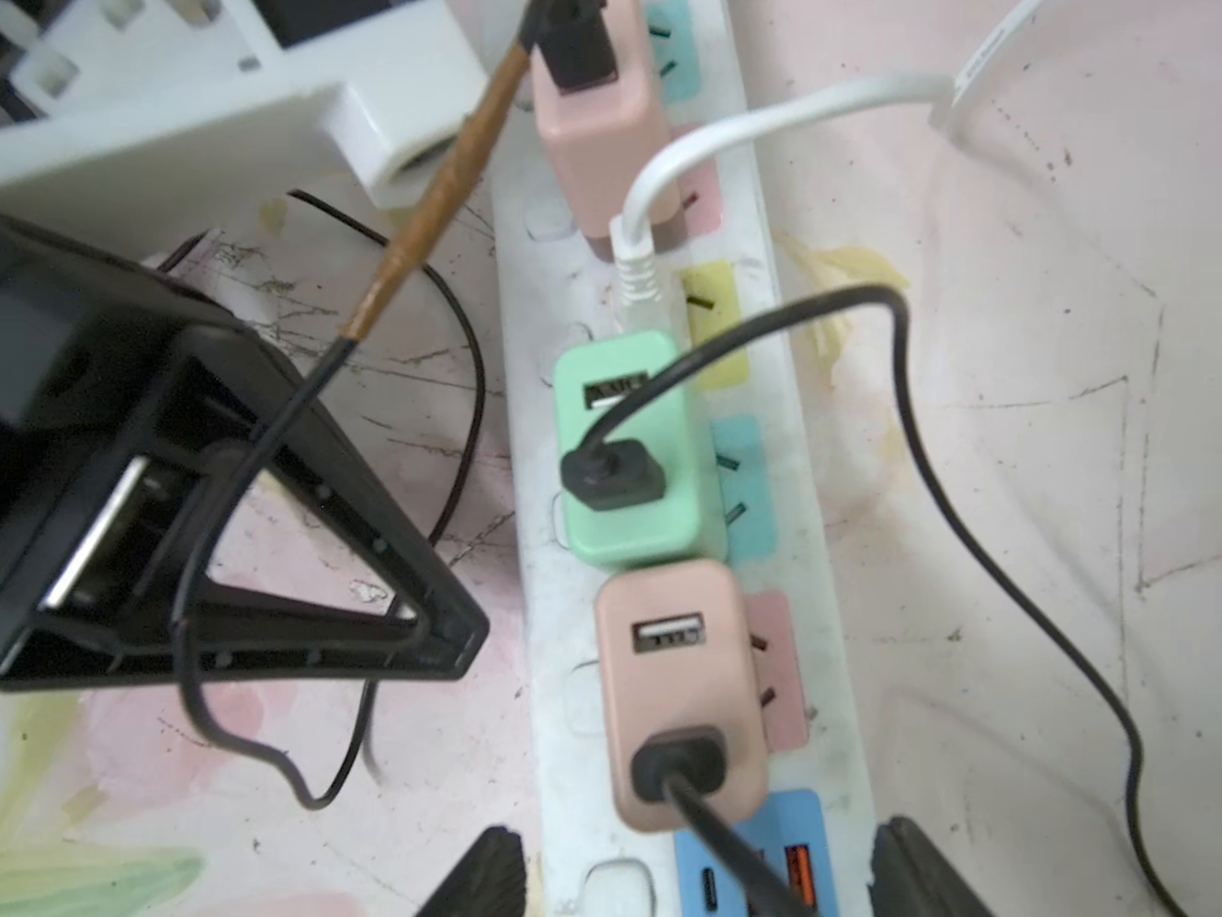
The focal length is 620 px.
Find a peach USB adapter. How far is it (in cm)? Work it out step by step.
Position in the image: (673, 623)
Endpoints: (604, 704), (756, 686)
Apparent span = sqrt((756 - 604)^2 + (704 - 686)^2) = 153 px
Physical span: about 2.5 cm
Distance = focal length * physical span / apparent span = 620 * 2.5 / 153 = 10.1 cm
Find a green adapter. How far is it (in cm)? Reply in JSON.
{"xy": [673, 527], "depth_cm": 10.3}
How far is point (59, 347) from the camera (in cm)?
8.5
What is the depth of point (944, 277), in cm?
19.0
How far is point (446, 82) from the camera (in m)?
0.111
